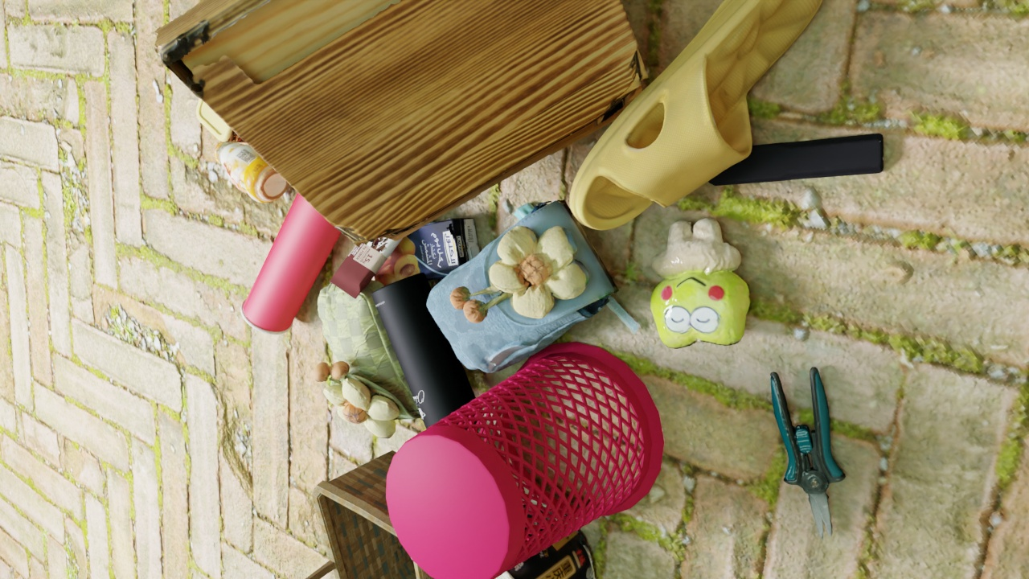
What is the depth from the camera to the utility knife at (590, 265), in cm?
73.3
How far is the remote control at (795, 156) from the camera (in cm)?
60.7
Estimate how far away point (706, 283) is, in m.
0.629
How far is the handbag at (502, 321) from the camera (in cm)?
70.9
